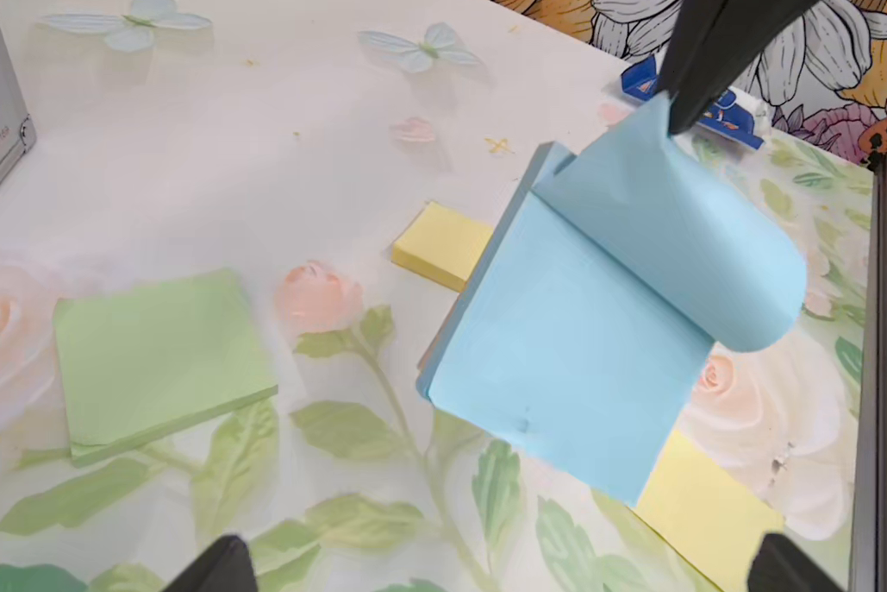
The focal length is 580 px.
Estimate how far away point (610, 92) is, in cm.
57.8
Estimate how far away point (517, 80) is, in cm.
55.3
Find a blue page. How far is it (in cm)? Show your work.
Location: (563, 360)
Edges: (479, 266), (696, 378)
Span in pixels = √((696 − 479)² + (378 − 266)²) = 244 px
Actual span ≈ 7.8 cm
Depth = focal length × actual span ÷ span in pixels = 580 × 7.8 ÷ 244 = 18.5 cm
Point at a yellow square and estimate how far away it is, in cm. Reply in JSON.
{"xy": [442, 245], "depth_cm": 35.0}
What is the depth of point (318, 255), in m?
0.34
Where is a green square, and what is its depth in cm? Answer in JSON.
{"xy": [160, 353], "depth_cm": 26.5}
